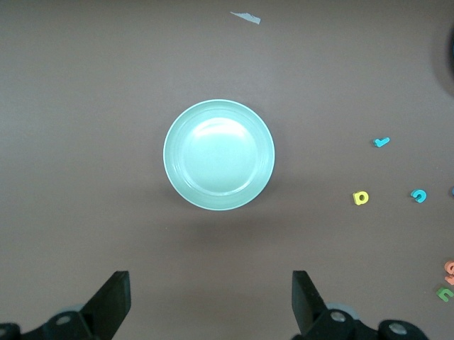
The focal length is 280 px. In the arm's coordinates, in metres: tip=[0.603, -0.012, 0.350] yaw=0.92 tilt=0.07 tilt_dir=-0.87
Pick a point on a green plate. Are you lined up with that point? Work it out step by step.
Green plate: pixel (219, 154)
Where the gripper would land: (226, 177)
Offset right in the image: about -0.012 m
Offset up in the image: about 0.044 m
Image right, in the arm's axes = (cos(yaw), sin(yaw)) = (cos(0.92), sin(0.92)) = (0.606, 0.796)
Image up, in the arm's axes = (-sin(yaw), cos(yaw)) = (-0.796, 0.606)
Move = offset right * image right + offset up * image up = -0.012 * (0.606, 0.796) + 0.044 * (-0.796, 0.606) = (-0.042, 0.017) m
Target = tip + move = (0.603, -0.012) + (-0.042, 0.017) = (0.561, 0.005) m
Length of the move = sqrt((-0.042)^2 + 0.017^2) = 0.045 m
Lined up (within 0.02 m)? 0.045 >= 0.02, so no
